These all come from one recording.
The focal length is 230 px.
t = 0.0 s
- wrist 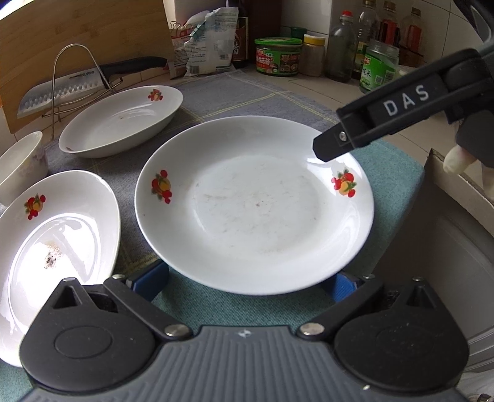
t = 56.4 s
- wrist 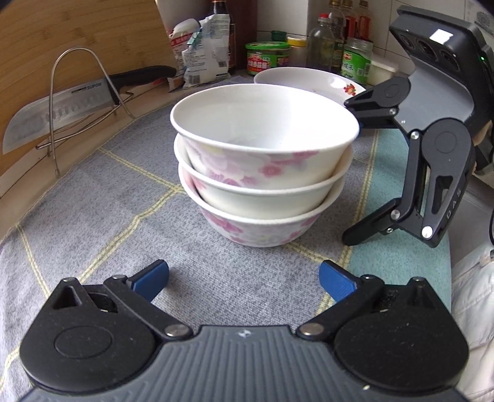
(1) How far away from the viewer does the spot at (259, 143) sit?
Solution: 17.8 cm
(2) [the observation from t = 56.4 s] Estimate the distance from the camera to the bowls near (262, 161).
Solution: 8.9 cm
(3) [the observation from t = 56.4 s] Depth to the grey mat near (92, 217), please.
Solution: 18.1 cm
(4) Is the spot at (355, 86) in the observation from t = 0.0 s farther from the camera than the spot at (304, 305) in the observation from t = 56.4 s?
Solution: yep
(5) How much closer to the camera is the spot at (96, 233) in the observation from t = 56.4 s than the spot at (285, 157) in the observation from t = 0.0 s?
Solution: 4.9 cm
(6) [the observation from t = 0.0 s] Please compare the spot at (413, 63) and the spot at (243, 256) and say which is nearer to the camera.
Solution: the spot at (243, 256)
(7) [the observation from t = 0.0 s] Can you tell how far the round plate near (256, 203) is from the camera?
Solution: 18.2 cm
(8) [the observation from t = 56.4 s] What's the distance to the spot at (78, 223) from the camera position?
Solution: 17.5 cm
